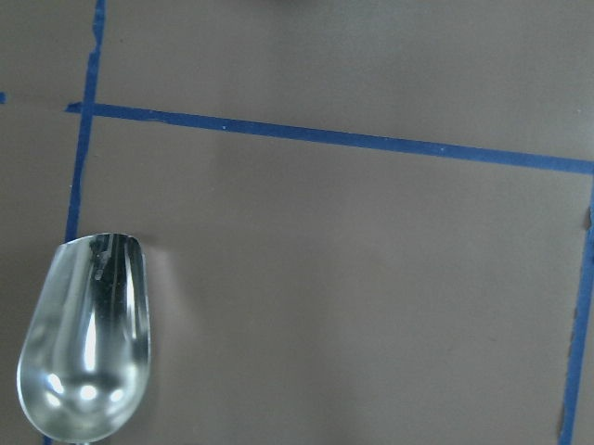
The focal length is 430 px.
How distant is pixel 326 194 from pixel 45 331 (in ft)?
0.778

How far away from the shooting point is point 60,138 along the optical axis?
349 millimetres

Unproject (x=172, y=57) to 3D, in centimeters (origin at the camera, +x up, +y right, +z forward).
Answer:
(13.1, -10.1, 34.3)

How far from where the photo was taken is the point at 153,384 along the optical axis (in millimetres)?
345

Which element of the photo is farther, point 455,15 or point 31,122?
point 31,122

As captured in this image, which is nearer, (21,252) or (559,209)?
(559,209)

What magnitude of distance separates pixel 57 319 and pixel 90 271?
0.142 ft

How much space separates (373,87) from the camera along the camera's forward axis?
1.089ft

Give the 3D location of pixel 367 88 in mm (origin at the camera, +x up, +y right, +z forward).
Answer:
(103, 53, 332)

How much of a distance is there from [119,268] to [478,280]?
27.7 cm

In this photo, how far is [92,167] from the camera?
34.8 centimetres

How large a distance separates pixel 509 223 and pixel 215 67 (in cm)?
25.8

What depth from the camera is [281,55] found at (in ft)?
1.105

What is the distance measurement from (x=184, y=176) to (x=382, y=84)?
171 mm

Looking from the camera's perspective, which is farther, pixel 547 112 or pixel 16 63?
pixel 16 63

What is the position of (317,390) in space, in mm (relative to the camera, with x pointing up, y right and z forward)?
(-133, 15, 336)

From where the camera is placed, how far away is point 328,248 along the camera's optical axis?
1.097 feet

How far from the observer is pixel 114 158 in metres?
0.346

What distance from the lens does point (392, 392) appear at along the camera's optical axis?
0.332m

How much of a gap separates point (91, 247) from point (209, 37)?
18.9 centimetres

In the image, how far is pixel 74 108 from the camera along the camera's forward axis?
1.143ft
